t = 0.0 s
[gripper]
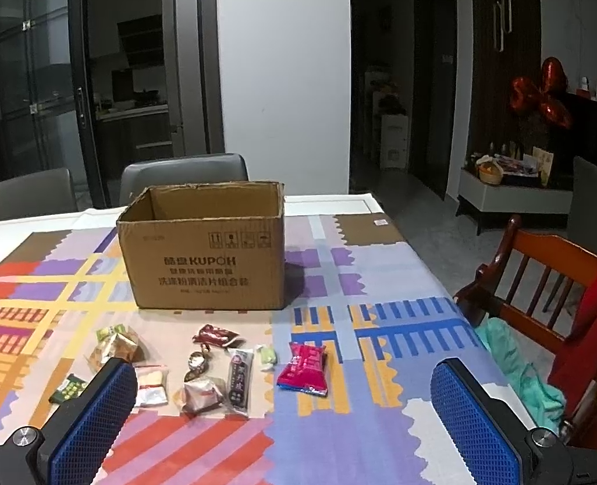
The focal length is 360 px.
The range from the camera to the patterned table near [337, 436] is 33.5 centimetres.
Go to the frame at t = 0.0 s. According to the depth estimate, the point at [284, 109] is 157.6 centimetres from the camera.
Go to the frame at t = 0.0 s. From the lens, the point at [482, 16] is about 197.3 centimetres away.
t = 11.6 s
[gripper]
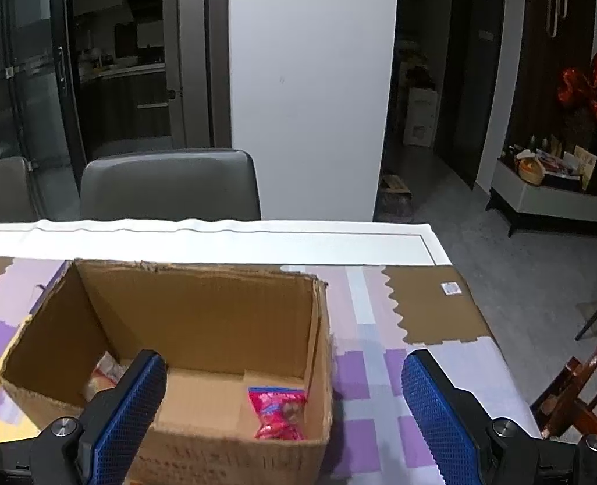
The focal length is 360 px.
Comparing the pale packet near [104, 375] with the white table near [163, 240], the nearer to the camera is the pale packet.
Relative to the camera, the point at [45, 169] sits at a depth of 148.7 centimetres.
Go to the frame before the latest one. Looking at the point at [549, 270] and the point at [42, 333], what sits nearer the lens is the point at [42, 333].
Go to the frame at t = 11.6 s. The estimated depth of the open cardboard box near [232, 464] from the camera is 18.9 centimetres.
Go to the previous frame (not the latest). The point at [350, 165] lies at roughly 173.2 centimetres from the camera.
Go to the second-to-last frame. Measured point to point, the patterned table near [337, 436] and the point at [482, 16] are 279.5 centimetres apart.
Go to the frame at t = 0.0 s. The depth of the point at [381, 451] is 31.5 centimetres.
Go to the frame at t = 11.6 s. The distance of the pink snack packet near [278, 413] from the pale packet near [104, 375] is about 18.5 centimetres.
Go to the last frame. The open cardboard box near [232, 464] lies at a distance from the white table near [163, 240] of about 47.4 centimetres.
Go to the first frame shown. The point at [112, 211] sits 91.2 centimetres from the camera.
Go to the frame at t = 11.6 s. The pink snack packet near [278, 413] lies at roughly 29.3 centimetres from the camera.
